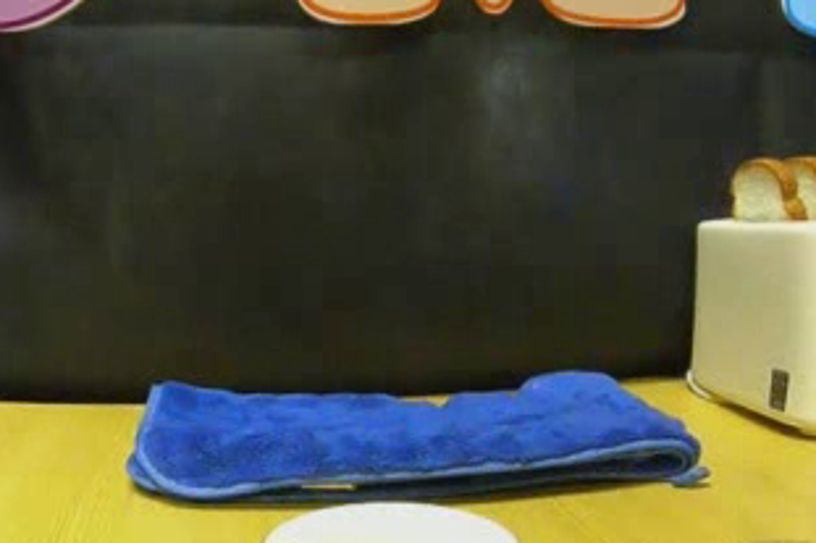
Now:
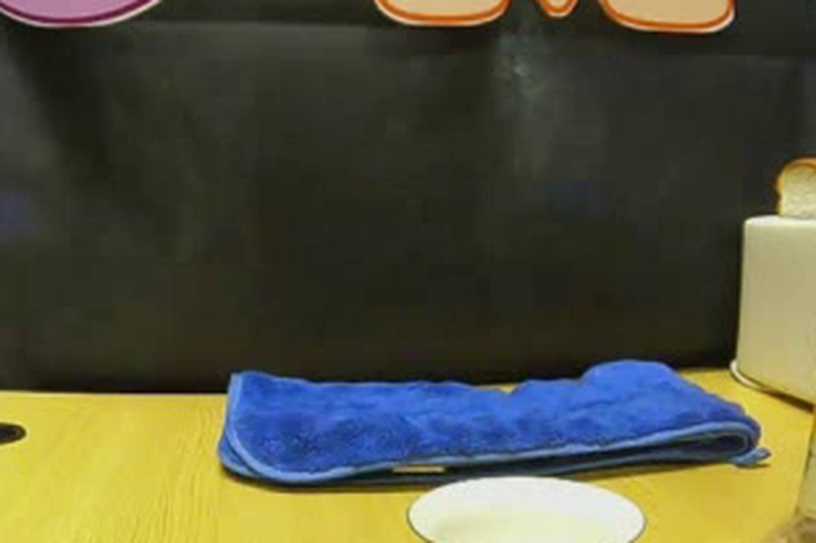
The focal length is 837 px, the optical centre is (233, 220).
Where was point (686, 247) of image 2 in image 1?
[635, 251]
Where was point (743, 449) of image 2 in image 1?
[681, 468]
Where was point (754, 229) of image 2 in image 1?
[707, 232]
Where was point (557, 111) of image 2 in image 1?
[494, 111]
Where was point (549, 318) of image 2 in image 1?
[490, 324]
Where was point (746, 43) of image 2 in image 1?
[699, 38]
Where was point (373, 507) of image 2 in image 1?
[262, 527]
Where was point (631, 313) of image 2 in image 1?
[576, 319]
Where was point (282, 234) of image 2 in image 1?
[209, 241]
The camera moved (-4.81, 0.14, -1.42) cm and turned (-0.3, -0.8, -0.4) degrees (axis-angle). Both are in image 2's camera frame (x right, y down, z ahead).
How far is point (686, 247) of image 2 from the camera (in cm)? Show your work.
Same point in image 1: (635, 251)
Lens distortion: too large to triangulate
Depth ≈ 64.8 cm
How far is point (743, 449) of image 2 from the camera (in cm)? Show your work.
Same point in image 1: (681, 468)
Lens distortion: too large to triangulate
Depth ≈ 43.1 cm
